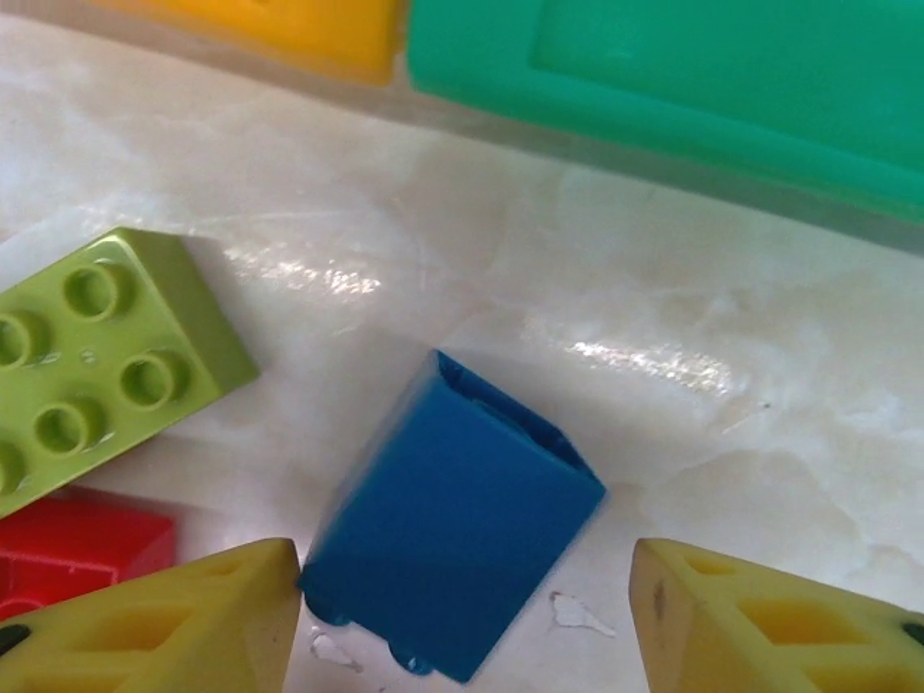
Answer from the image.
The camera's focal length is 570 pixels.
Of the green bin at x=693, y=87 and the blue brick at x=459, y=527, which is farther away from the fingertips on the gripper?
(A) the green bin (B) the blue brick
A
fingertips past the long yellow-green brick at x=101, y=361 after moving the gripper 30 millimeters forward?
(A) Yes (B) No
A
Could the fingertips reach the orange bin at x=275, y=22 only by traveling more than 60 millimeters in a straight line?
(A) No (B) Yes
B
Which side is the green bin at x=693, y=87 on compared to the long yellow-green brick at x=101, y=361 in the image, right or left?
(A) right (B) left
A
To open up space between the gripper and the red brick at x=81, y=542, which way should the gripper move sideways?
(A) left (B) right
B
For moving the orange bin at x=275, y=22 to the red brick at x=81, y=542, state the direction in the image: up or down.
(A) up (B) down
B
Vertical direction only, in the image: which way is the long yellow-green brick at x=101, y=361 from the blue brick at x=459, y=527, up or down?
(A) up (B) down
A
